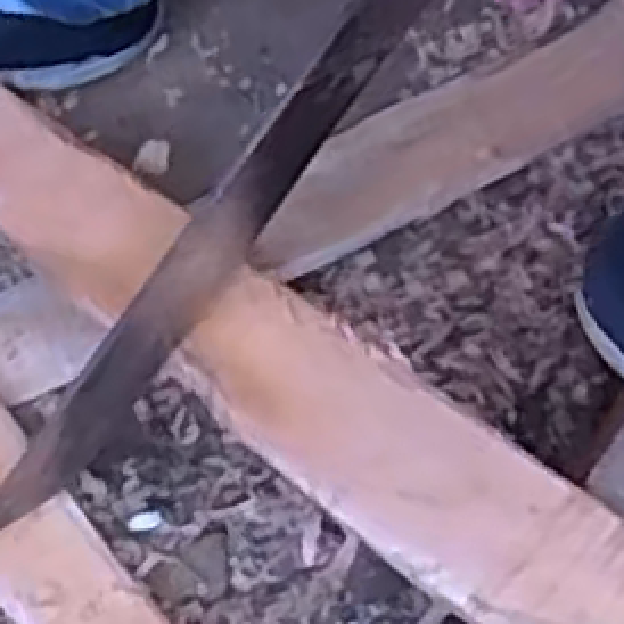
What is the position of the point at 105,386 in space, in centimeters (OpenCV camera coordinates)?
(-8.1, 2.9, 53.9)

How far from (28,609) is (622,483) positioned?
0.272 m

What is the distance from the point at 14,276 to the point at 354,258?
0.598ft

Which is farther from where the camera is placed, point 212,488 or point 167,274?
point 212,488

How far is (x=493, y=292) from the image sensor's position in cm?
73.6

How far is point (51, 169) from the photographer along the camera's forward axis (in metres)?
0.615

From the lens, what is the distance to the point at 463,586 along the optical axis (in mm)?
485

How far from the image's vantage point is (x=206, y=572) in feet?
2.171

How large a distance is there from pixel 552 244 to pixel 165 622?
0.287 m

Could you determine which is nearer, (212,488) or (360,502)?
(360,502)

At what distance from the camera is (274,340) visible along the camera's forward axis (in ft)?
1.799

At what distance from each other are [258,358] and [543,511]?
125mm

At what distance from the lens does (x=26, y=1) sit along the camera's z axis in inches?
23.65

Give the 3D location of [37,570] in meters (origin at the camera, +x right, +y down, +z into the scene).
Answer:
(-0.128, 0.120, 0.638)

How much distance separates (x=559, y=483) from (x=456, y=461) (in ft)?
0.119

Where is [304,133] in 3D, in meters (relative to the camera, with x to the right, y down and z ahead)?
(-0.003, -0.065, 0.499)

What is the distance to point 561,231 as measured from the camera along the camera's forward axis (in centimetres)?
74.8

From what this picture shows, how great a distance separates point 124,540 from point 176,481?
0.147ft

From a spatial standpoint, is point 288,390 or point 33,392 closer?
point 288,390

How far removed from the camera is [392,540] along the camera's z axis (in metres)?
0.499

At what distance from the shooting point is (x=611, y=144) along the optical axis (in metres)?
0.764
